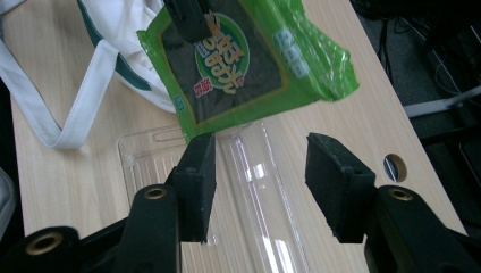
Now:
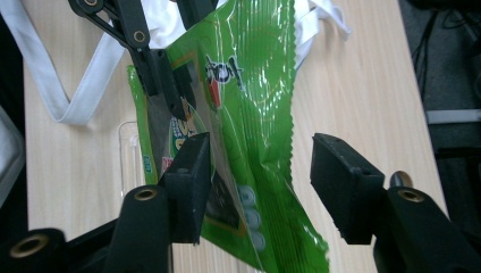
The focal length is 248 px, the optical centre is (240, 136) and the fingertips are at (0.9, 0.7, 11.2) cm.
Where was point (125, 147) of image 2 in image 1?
[123, 166]
